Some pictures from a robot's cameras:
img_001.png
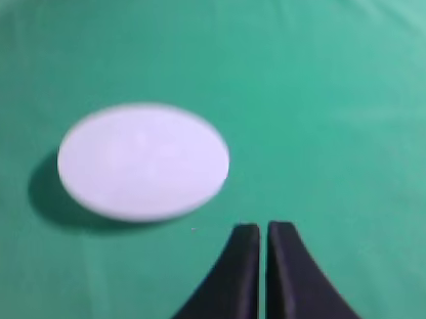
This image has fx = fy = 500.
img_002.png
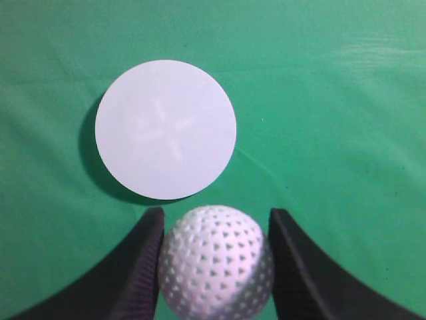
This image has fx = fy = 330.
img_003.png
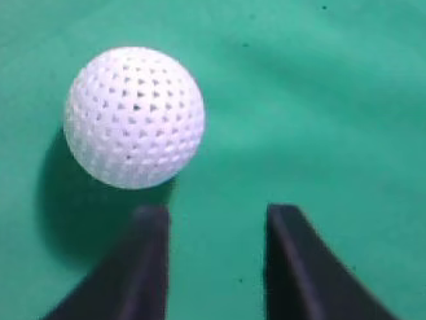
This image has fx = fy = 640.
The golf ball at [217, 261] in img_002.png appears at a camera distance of 4 inches.
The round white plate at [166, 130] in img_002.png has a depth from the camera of 11 inches.
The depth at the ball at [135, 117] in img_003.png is 7 inches.
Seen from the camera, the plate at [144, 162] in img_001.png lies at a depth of 14 inches.
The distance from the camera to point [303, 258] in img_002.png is 3 inches.
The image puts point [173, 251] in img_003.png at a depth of 8 inches.
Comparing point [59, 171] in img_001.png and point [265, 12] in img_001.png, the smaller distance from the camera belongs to point [59, 171] in img_001.png.
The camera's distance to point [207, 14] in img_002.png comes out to 12 inches.
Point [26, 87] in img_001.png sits 18 inches from the camera.
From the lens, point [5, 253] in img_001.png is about 12 inches away.
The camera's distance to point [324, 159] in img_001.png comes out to 15 inches.
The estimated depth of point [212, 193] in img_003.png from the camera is 8 inches.
